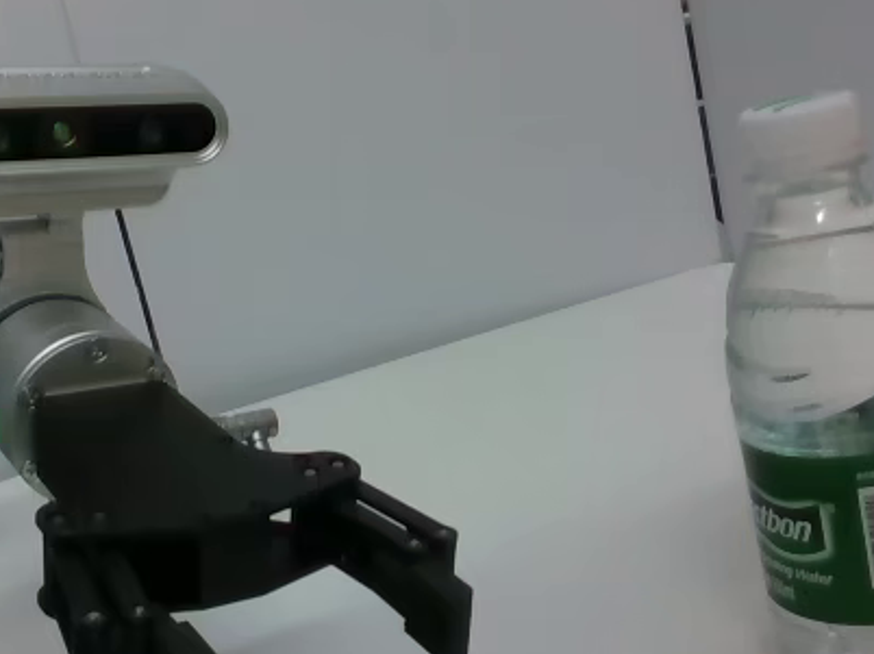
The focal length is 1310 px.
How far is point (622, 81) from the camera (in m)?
0.888
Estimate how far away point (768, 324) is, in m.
0.376
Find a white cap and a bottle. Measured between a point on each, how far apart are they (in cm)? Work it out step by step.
White cap: pixel (807, 133), depth ≈ 35.8 cm
Bottle: pixel (838, 344), depth ≈ 36.5 cm
Gap across the image ≈ 5.8 cm
Depth gap = 36.5 − 35.8 = 0.7 cm
Total distance = √(gap across the image² + depth gap²) = √(5.8² + 0.7²) = 5.8 cm
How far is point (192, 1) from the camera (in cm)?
82.6
